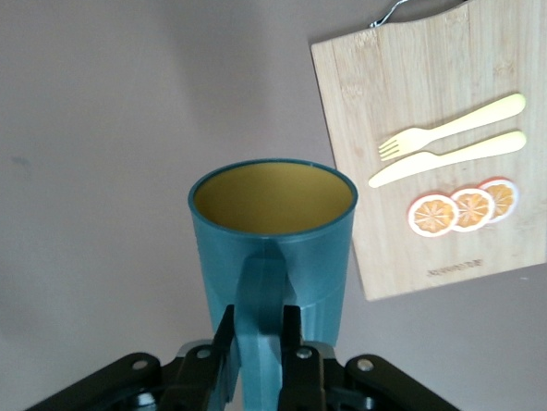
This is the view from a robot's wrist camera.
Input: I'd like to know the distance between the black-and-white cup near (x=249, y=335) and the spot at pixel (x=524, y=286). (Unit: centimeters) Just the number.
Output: not in view
Input: Find the depth of the cup. (Unit: centimeters) Just the number.
Output: 14.8
Input: So how far is the spot at pixel (x=186, y=303) from the spot at pixel (x=334, y=28) (centimeters)? Just the number.
Output: 39.5
Input: Range to the spot at pixel (x=395, y=182) (centimeters)? Just the number.
Output: 41.0
